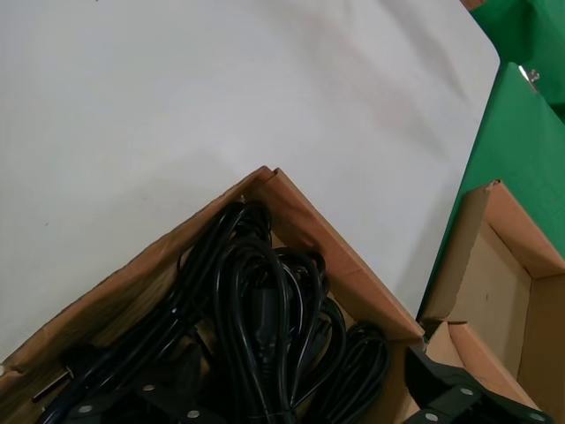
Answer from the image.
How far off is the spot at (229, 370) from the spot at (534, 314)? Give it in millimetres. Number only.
473
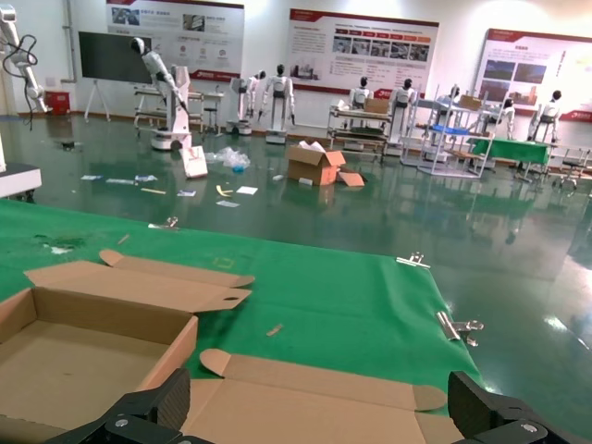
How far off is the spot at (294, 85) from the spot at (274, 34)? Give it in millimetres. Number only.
964
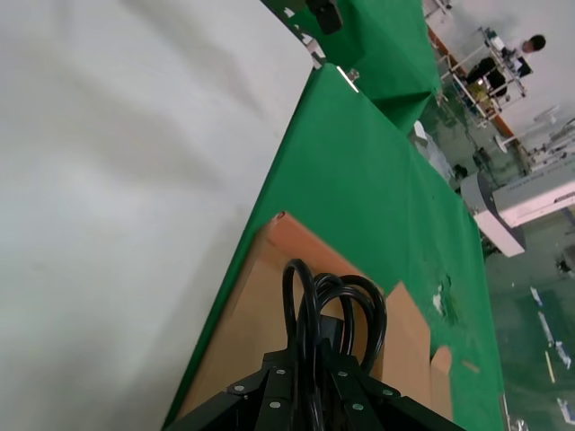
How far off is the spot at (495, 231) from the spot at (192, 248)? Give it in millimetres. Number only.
3097
